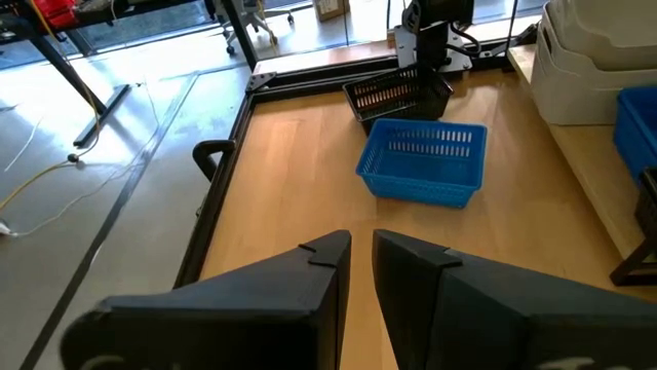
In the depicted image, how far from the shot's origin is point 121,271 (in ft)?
5.84

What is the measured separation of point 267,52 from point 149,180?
1.46 m

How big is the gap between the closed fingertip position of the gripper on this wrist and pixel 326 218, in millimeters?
380

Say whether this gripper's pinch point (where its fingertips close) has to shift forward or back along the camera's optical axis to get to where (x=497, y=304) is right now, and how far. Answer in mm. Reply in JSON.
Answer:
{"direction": "back", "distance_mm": 65}

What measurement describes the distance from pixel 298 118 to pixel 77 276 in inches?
73.88

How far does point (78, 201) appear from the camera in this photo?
2301mm

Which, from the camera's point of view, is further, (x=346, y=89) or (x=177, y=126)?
(x=177, y=126)

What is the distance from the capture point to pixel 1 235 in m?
2.23

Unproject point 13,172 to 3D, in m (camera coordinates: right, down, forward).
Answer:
(-2.572, -0.140, 2.661)

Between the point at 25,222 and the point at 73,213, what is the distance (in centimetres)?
38.3

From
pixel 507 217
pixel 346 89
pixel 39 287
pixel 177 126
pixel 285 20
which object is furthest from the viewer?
pixel 285 20

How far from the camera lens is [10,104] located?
11.695 ft

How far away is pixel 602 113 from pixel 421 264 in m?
0.50

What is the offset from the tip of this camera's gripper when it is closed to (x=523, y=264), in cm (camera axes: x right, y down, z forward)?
(20.9, 6.7, 27.0)

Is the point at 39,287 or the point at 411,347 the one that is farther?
the point at 39,287

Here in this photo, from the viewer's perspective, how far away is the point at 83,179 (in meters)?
2.47

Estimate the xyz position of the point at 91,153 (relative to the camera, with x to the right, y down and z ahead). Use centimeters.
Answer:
(-196.6, -29.3, 269.6)

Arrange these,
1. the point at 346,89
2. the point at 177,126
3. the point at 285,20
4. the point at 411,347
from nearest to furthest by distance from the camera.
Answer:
1. the point at 411,347
2. the point at 346,89
3. the point at 177,126
4. the point at 285,20

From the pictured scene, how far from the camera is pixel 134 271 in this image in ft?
5.77

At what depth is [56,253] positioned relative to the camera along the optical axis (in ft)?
6.56

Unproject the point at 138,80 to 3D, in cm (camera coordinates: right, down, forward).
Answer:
(-198.7, -111.3, 337.8)

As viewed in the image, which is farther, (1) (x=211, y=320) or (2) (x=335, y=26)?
(2) (x=335, y=26)

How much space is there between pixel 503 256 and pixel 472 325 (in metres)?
0.39

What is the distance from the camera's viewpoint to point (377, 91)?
64.0 centimetres

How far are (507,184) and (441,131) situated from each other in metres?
0.12

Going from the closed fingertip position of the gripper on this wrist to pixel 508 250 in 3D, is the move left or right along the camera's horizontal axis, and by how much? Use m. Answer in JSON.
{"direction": "right", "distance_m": 0.201}

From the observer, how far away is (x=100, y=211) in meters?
2.18
